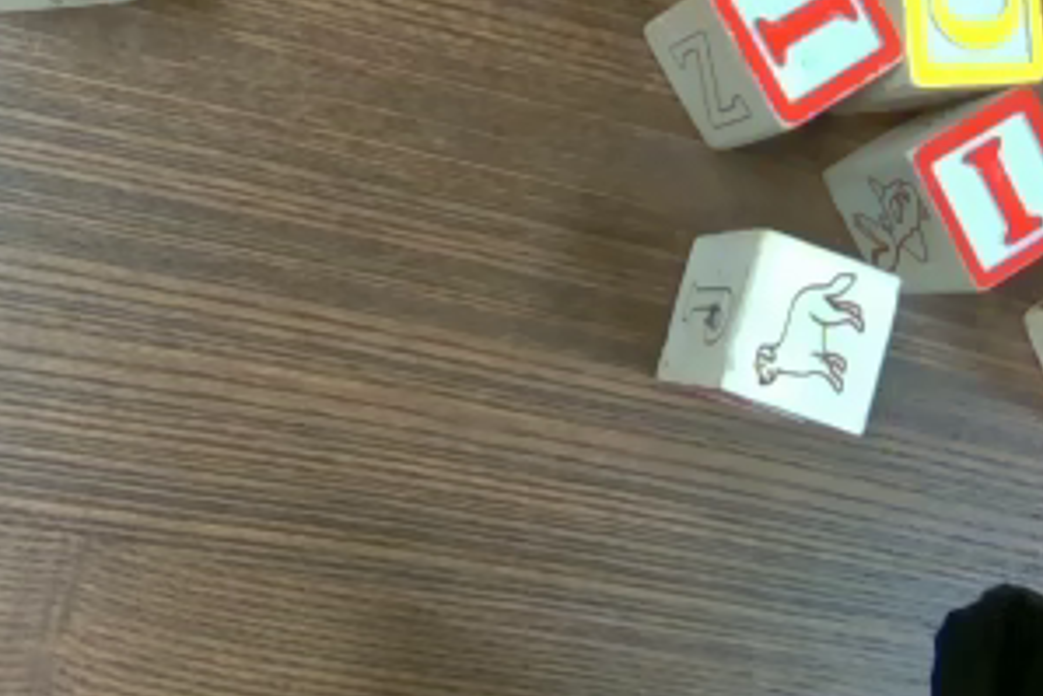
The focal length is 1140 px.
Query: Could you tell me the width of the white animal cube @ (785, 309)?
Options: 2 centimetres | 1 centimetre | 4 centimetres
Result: 4 centimetres
